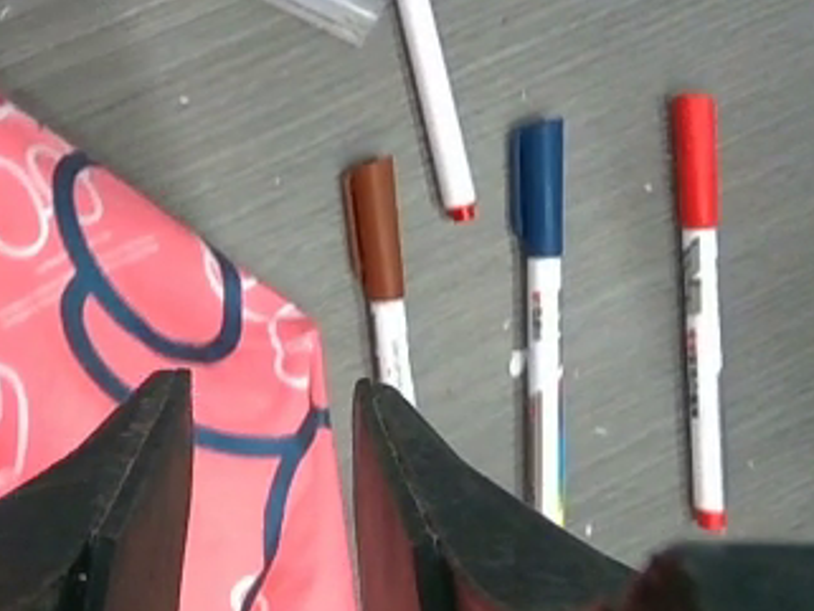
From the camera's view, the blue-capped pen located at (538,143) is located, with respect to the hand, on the right.
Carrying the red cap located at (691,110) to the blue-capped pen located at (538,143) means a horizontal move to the left in the frame.
